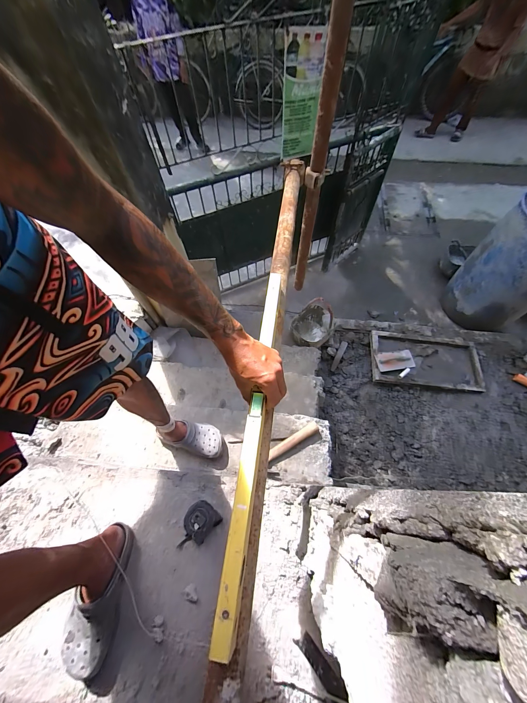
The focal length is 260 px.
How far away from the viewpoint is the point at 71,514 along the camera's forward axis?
2.440 feet

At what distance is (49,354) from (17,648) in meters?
0.746

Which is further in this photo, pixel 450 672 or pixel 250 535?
pixel 250 535

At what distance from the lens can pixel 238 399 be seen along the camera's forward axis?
1.411 metres

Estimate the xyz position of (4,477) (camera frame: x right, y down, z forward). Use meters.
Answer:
(-0.428, 0.209, 0.436)

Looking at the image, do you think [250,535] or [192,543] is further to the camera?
[192,543]

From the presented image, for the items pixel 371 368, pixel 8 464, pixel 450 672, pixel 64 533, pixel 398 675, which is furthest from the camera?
pixel 371 368

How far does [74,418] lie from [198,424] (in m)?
0.552

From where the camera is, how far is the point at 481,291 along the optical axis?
1832mm

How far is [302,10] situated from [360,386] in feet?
6.587

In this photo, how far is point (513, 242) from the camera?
1.573 metres

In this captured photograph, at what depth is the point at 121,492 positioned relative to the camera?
0.778 metres

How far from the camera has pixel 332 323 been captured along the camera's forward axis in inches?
74.07

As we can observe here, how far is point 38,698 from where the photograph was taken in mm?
577

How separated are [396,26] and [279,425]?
6.587 feet

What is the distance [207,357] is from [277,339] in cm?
127.5

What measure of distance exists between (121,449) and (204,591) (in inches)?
23.99

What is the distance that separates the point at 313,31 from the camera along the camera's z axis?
126.3 centimetres

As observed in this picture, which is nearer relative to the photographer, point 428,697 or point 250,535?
point 428,697

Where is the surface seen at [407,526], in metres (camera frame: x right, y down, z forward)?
(0.090, 0.109, 0.164)

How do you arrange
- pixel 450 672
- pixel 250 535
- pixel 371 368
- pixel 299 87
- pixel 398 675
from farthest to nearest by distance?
pixel 371 368, pixel 299 87, pixel 250 535, pixel 398 675, pixel 450 672

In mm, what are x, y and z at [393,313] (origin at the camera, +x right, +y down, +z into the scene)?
(1077, -317, 2181)

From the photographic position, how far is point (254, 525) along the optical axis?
40.0cm
